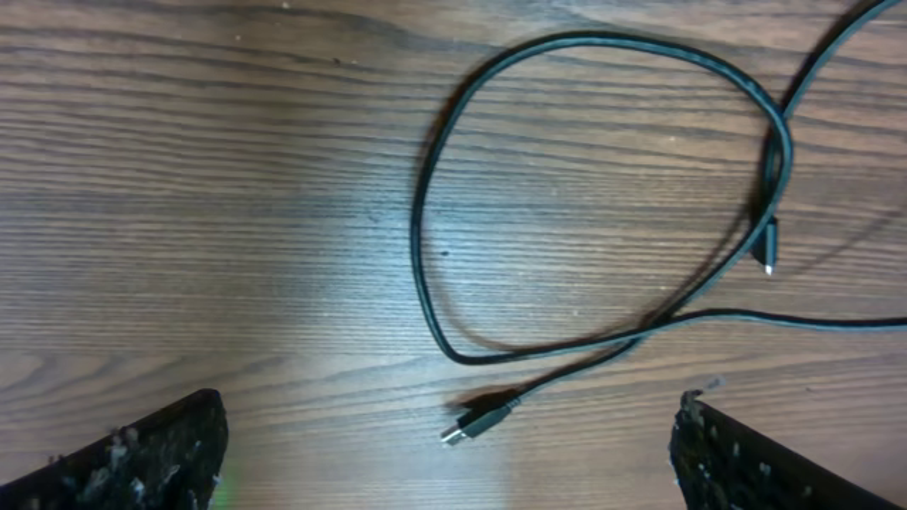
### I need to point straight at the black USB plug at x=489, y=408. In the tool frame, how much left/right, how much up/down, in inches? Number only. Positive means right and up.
0.8, -4.8

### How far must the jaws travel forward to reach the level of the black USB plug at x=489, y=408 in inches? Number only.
5.0

